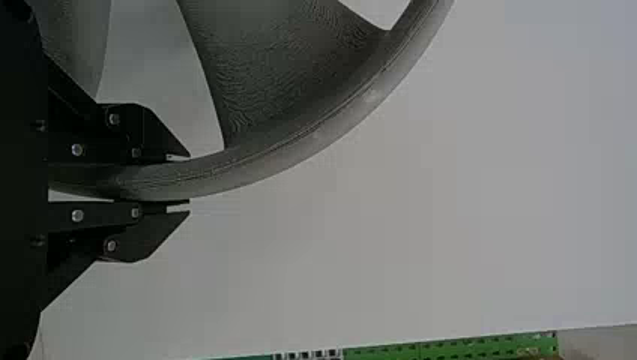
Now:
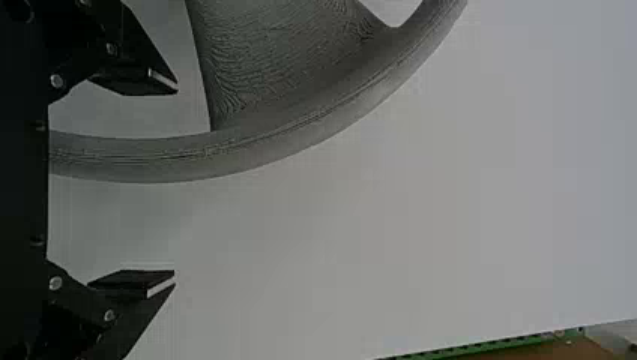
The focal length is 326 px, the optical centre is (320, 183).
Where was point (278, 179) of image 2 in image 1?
[261, 192]
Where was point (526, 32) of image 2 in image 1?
[474, 86]
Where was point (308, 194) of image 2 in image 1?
[285, 206]
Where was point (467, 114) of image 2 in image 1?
[422, 150]
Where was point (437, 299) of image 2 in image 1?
[387, 302]
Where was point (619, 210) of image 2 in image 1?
[542, 239]
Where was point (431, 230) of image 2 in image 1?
[386, 244]
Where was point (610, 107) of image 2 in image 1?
[539, 153]
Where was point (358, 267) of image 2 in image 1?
[322, 271]
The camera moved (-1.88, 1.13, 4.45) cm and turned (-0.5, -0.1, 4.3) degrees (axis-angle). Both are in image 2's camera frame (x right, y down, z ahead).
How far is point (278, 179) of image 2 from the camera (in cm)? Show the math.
In image 1: (261, 192)
Lens distortion: small
Corrected for the turn = (261, 192) rotated by (0.5, 0.1, -4.3) degrees = (262, 194)
Parallax in x = 262 − 278 = -16 px
Pixels from centre = 262 − 320 = -58 px
Depth = (focal length × move right − pixels from centre × move ahead) / parallax = (326 × (-1.88) − (-58) × 4.45) / (-16) = (-612.88 − (-258.1)) / (-16) = -354.78 / (-16) = 22.2 cm
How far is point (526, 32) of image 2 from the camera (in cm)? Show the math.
In image 1: (474, 86)
Lens distortion: small
Corrected for the turn = (474, 86) rotated by (0.5, 0.1, -4.3) degrees = (467, 71)
Parallax in x = 467 − 526 = -59 px
Pixels from centre = 467 − 320 = 147 px
Depth = (focal length × move right − pixels from centre × move ahead) / parallax = (326 × (-1.88) − 147 × 4.45) / (-59) = (-612.88 − 654.15) / (-59) = -1267.03 / (-59) = 21.5 cm
